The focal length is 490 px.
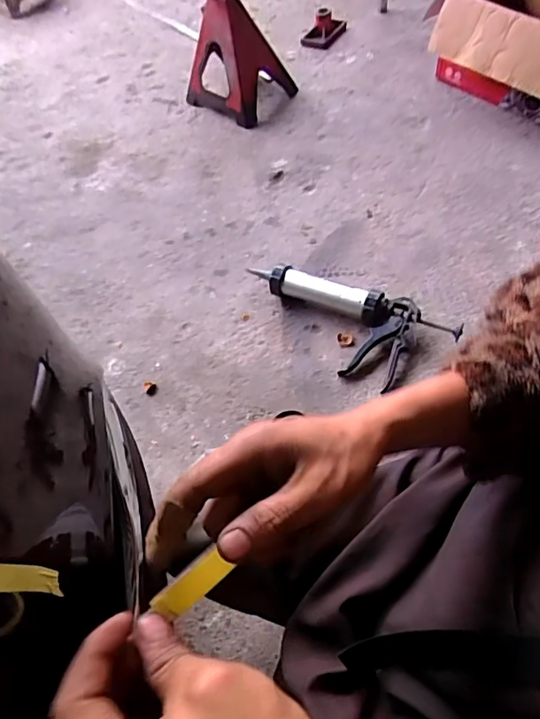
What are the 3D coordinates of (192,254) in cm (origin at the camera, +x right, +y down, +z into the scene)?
(-17.9, -24.5, 124.6)

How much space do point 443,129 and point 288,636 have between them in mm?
1339

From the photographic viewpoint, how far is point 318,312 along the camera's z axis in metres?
1.07

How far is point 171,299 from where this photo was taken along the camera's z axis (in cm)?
115.8

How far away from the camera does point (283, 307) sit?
1091 millimetres

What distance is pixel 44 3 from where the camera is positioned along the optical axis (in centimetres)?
210.2

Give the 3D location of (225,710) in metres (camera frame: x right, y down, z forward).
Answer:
(-0.019, 0.146, 0.192)

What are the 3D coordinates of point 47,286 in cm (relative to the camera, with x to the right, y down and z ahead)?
(-50.3, -15.8, 121.2)

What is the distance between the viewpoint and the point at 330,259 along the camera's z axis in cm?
114.8

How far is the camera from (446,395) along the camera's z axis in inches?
13.24

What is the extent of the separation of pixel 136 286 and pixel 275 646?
83.4 cm

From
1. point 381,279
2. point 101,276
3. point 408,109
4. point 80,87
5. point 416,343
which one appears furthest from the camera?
point 80,87

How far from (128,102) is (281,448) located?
1675mm

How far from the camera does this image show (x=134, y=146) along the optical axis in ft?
4.97

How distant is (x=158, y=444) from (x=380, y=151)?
3.152 ft

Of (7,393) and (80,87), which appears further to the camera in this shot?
(80,87)

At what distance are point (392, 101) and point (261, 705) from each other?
5.347ft

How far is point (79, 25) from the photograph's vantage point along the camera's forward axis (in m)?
1.97

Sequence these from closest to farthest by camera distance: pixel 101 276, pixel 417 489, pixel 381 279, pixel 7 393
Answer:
pixel 417 489 < pixel 7 393 < pixel 381 279 < pixel 101 276

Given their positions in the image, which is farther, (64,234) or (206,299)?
(64,234)

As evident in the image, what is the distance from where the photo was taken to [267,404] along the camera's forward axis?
3.078 ft

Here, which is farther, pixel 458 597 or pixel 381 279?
pixel 381 279

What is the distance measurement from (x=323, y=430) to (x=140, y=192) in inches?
50.21
